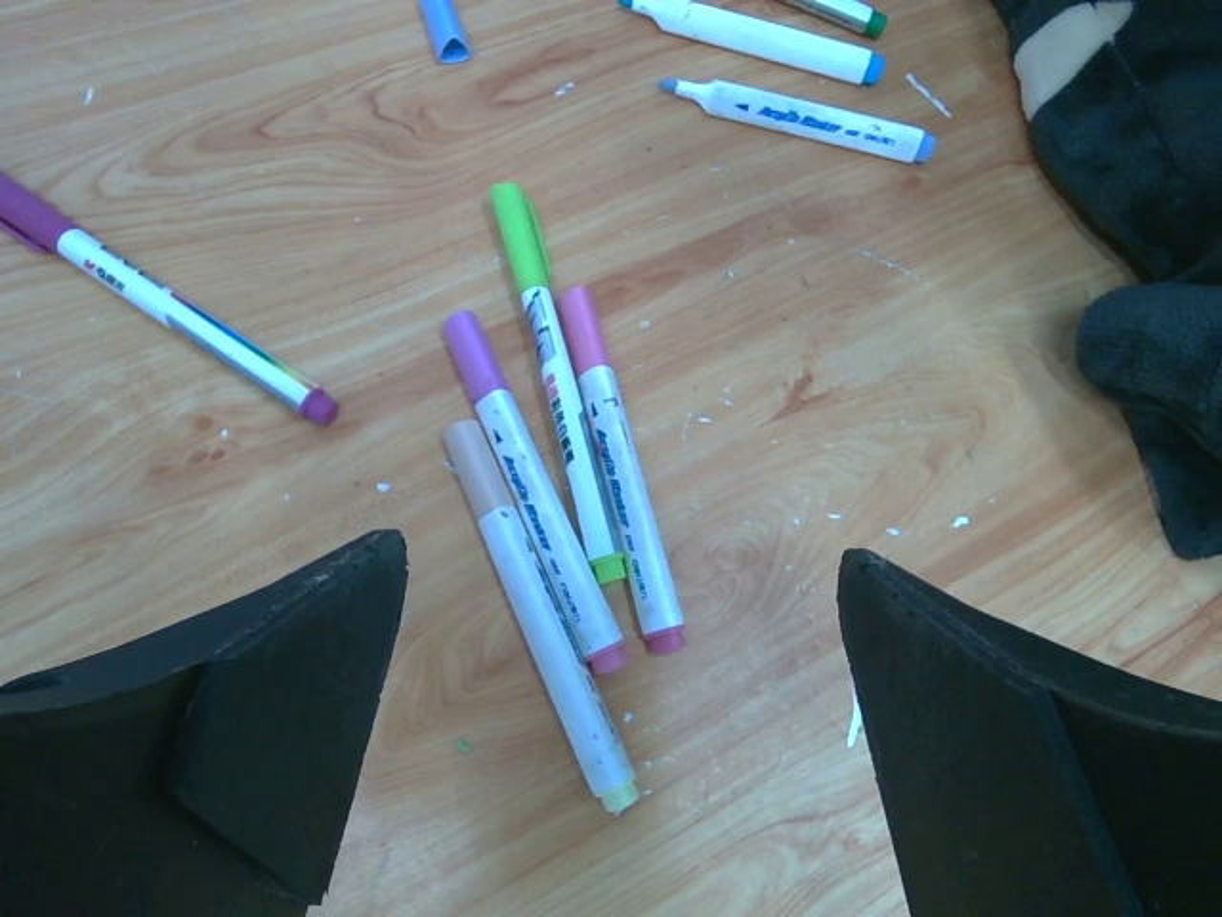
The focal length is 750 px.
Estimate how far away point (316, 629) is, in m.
0.108
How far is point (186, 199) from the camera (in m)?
0.249
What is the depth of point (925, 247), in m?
0.291
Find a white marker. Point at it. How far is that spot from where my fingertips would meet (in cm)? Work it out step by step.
Where the fingertips would meet: pixel (619, 558), depth ≈ 14.9 cm
White marker: pixel (753, 106), depth ≈ 28.7 cm
Ahead = object depth - fingertip depth = 28.7 - 14.9 = 13.8 cm
Right of the fingertips ≈ 5.1 cm
Down from the fingertips ≈ -15.8 cm
Total distance = √(ahead² + right² + down²) = √(13.8² + 5.1² + (-15.8)²) = 21.6 cm
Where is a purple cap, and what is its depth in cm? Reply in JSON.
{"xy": [468, 344], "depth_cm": 23.9}
